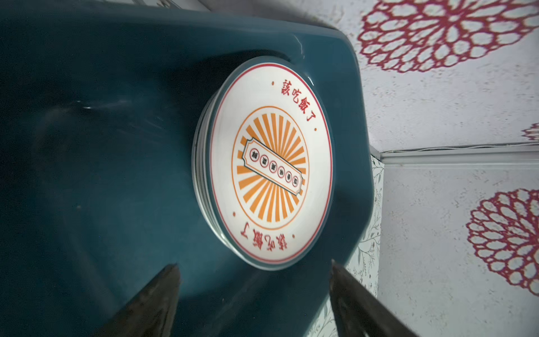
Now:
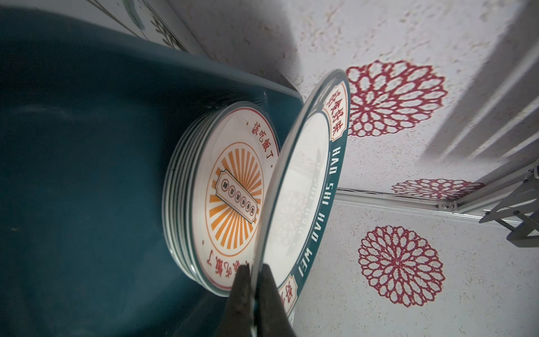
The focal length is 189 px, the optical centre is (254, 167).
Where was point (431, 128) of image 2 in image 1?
out of view
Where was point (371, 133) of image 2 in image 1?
[469, 55]
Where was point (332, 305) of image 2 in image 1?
[429, 291]
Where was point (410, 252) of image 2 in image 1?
out of view
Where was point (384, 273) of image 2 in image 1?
[516, 255]
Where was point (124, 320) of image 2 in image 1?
[180, 284]
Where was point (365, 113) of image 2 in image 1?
[451, 26]
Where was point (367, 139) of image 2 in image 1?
[462, 67]
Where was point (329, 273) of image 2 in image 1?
[421, 253]
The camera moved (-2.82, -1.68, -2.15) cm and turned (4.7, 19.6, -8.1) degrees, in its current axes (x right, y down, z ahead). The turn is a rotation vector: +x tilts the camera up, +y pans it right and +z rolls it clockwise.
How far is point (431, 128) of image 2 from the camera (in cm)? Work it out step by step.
Same point in image 1: out of view, so can't triangulate
Depth ~ 29.2 cm
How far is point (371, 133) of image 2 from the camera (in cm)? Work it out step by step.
Same point in image 1: (469, 55)
Lens distortion: small, but non-square pixels can throw off triangulation
Depth ~ 34.2 cm
